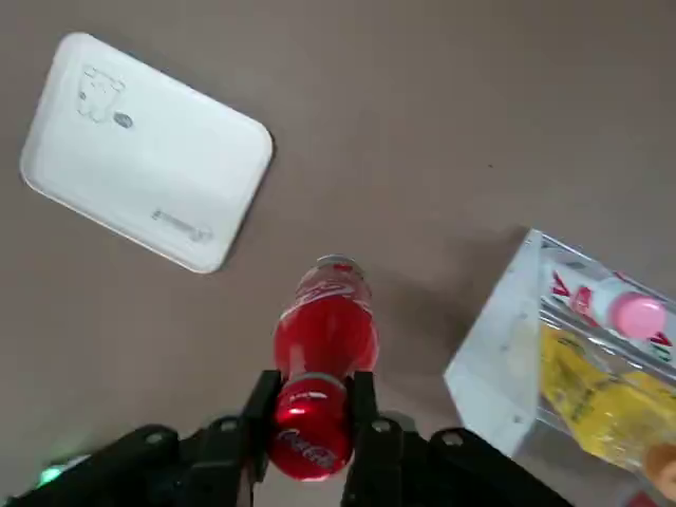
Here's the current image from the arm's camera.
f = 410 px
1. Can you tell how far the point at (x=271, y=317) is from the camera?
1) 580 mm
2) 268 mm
1
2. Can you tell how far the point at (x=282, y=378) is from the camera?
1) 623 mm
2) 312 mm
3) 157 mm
3
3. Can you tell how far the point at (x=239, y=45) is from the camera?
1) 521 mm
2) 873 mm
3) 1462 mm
1
